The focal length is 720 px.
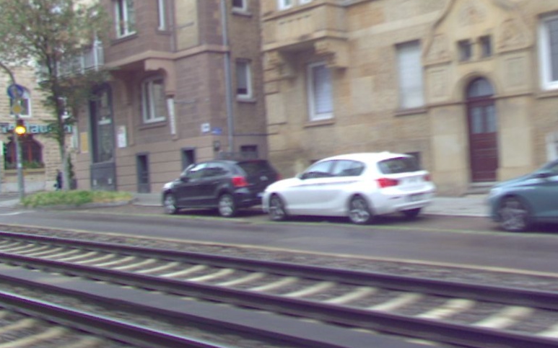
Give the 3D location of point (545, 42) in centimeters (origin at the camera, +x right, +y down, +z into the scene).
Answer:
(640, -310, 1659)

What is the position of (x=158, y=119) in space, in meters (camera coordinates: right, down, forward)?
(-4.88, -2.17, 30.59)

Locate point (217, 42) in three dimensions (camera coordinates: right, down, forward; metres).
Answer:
(-2.18, -4.70, 26.87)

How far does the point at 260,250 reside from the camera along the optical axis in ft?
46.3

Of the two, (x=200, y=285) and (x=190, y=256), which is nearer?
(x=200, y=285)

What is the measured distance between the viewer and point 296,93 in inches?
903

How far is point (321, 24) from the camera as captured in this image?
67.8 feet

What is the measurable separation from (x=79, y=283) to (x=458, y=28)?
36.6 feet

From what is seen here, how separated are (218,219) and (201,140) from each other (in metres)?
8.75

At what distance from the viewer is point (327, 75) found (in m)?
21.2

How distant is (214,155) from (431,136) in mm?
9936

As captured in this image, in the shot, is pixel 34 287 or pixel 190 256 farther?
pixel 190 256

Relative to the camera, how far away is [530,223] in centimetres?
1172

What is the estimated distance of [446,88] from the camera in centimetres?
1838

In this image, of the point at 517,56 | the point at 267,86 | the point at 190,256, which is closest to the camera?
the point at 190,256

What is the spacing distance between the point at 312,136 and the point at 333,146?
0.92 m

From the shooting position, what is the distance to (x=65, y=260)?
557 inches

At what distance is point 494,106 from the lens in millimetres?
17661

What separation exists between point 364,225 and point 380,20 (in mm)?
7734

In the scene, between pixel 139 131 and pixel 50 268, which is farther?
pixel 139 131

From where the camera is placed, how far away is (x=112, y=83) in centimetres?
2756

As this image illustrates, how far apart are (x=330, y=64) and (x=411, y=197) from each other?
738 cm

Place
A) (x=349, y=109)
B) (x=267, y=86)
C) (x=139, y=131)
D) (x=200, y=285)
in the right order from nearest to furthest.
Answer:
(x=200, y=285), (x=349, y=109), (x=267, y=86), (x=139, y=131)
